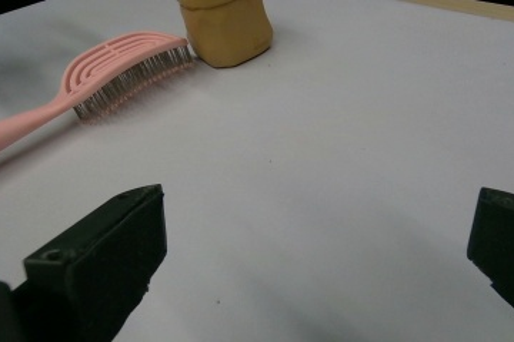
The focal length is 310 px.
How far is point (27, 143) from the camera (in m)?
0.263
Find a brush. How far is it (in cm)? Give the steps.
Pixel: (96, 70)
Edge pixels: (66, 68), (95, 119)
Size in the image = sqrt((95 - 66)**2 + (119 - 68)**2) = 59 px
True size ~ 5.1 cm
Depth = focal length * true size / size in the image = 310 * 5.1 / 59 = 26.8 cm
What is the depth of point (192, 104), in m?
0.272
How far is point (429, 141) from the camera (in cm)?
21.0
